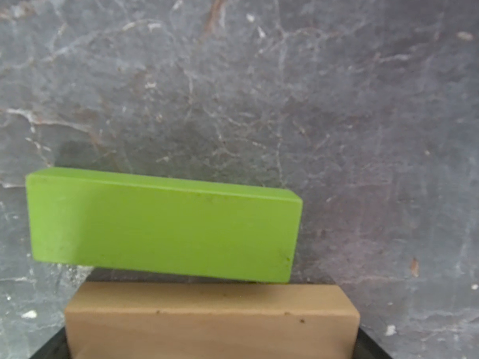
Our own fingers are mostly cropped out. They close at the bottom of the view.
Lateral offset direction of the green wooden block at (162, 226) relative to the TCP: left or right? left
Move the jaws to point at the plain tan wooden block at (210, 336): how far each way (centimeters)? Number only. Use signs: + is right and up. (-0.1, 1.2)
